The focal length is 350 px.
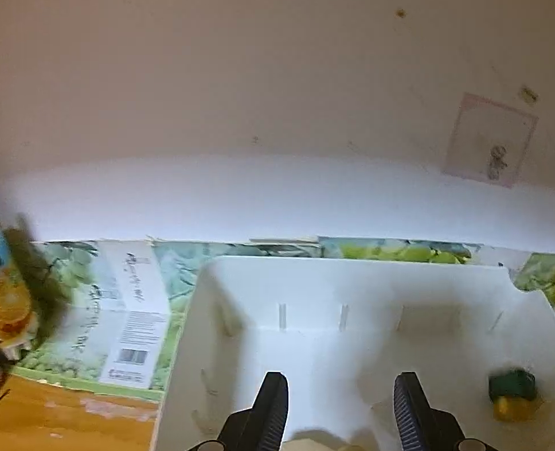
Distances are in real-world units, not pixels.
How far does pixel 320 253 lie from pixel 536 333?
22.0 cm

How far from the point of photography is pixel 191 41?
22.5 cm

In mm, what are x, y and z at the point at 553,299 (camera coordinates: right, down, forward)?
(327, 76, 319)

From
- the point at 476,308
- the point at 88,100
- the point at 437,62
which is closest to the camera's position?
the point at 437,62

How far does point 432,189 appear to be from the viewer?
27.1cm

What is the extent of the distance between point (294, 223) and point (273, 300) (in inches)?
3.05

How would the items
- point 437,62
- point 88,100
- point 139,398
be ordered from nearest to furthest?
point 437,62 → point 88,100 → point 139,398

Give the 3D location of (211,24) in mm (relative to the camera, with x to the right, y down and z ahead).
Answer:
(-52, -143, 218)

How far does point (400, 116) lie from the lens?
0.796ft

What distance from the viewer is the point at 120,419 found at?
26.2 cm

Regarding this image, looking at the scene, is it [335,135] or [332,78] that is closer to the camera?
[332,78]

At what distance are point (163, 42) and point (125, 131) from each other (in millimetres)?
78

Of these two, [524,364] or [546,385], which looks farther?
[524,364]

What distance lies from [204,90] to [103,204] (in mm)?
142

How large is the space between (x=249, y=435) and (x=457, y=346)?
31.4cm

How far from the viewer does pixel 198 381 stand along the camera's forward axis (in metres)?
0.25

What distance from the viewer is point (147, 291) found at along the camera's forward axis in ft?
1.17

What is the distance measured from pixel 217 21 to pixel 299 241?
0.19 m

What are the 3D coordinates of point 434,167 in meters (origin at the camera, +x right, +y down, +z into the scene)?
(0.123, -0.051, 0.261)

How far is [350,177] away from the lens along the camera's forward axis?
0.27 meters

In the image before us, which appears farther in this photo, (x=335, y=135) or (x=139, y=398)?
(x=139, y=398)

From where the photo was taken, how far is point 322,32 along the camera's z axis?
0.22 metres

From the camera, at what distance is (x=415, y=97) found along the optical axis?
23.3 cm
